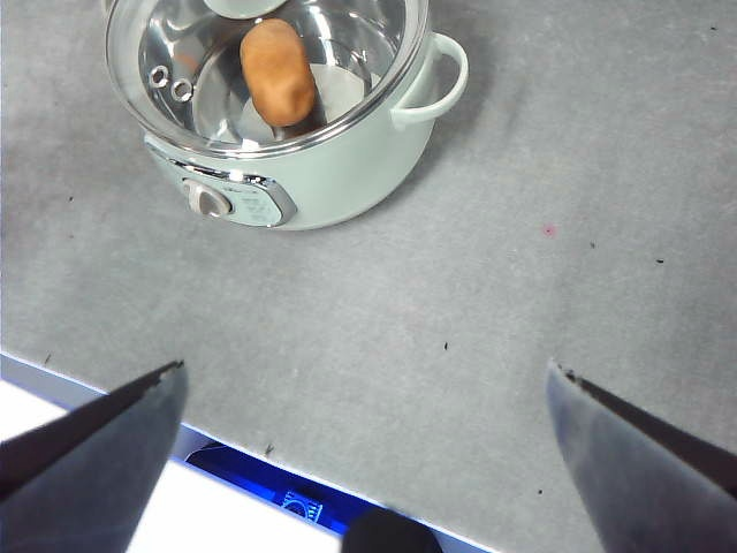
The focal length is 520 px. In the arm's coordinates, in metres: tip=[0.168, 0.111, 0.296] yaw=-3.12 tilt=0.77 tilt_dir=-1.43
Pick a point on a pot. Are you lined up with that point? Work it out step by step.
Pot: at (242, 172)
Where the gripper would land if it went straight down: (416, 450)
Offset right in the image ~ -0.112 m
Offset up in the image ~ 0.174 m
Image right, in the arm's axes = (cos(yaw), sin(yaw)) = (cos(-3.12), sin(-3.12)) = (-1.000, -0.022)
Image up, in the arm's axes = (-sin(yaw), cos(yaw)) = (0.022, -1.000)
Move = offset right * image right + offset up * image up = -0.112 * (-1.000, -0.022) + 0.174 * (0.022, -1.000) = (0.116, -0.172) m
Target = tip + move = (0.168, 0.111) + (0.116, -0.172) = (0.284, -0.061) m
Length of the move = sqrt(0.116**2 + (-0.172)**2) = 0.207 m
Lined up (within 0.02 m)? 0.207 >= 0.02, so no
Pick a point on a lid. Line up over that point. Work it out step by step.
Lid: at (173, 51)
Where the gripper would land if it went straight down: (416, 450)
Offset right in the image ~ -0.185 m
Offset up in the image ~ 0.297 m
Image right, in the arm's axes = (cos(yaw), sin(yaw)) = (cos(-3.12), sin(-3.12)) = (-1.000, -0.022)
Image up, in the arm's axes = (-sin(yaw), cos(yaw)) = (0.022, -1.000)
Move = offset right * image right + offset up * image up = -0.185 * (-1.000, -0.022) + 0.297 * (0.022, -1.000) = (0.192, -0.293) m
Target = tip + move = (0.168, 0.111) + (0.192, -0.293) = (0.360, -0.182) m
Length of the move = sqrt(0.192**2 + (-0.293)**2) = 0.350 m
Lined up before the move (within 0.02 m)? 0.350 >= 0.02, so no
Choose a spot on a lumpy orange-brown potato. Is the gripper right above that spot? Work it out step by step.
Lumpy orange-brown potato: at (278, 74)
Where the gripper would land if it went straight down: (416, 450)
Offset right in the image ~ -0.094 m
Offset up in the image ~ 0.263 m
Image right, in the arm's axes = (cos(yaw), sin(yaw)) = (cos(-3.12), sin(-3.12)) = (-1.000, -0.022)
Image up, in the arm's axes = (-sin(yaw), cos(yaw)) = (0.022, -1.000)
Move = offset right * image right + offset up * image up = -0.094 * (-1.000, -0.022) + 0.263 * (0.022, -1.000) = (0.100, -0.261) m
Target = tip + move = (0.168, 0.111) + (0.100, -0.261) = (0.268, -0.150) m
Length of the move = sqrt(0.100**2 + (-0.261)**2) = 0.280 m
Lined up (within 0.02 m)? 0.280 >= 0.02, so no
